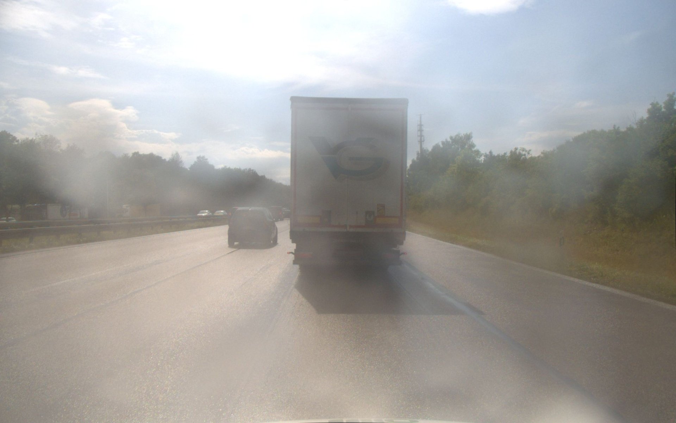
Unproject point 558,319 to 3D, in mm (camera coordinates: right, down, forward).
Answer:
(3110, 1526, 8204)

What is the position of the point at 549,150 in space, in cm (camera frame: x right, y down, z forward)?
(1458, -387, 4037)

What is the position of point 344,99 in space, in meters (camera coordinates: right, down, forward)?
(0.01, -2.27, 12.43)

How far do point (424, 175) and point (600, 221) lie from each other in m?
19.8

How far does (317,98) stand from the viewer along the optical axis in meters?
12.4

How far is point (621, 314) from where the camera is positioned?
28.4ft

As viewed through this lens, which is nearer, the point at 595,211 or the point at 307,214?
the point at 307,214

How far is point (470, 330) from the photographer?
289 inches

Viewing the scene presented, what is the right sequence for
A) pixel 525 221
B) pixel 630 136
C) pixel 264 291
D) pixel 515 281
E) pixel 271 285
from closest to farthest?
1. pixel 264 291
2. pixel 271 285
3. pixel 515 281
4. pixel 630 136
5. pixel 525 221

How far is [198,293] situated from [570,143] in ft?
99.8

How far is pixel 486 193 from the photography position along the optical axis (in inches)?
2141

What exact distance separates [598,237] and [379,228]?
59.1ft

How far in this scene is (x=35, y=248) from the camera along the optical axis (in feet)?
65.2

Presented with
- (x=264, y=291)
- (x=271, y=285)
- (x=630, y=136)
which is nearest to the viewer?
(x=264, y=291)

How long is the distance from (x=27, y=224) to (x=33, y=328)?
594 inches

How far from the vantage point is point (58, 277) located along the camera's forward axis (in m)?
12.5

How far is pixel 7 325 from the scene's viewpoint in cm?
728

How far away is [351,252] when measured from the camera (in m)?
12.5

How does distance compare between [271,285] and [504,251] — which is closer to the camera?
[271,285]

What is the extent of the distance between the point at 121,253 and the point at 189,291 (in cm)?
938

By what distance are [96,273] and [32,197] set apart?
77.0 m

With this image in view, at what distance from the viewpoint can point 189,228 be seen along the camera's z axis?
136 ft

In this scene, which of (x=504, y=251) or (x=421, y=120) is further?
(x=504, y=251)
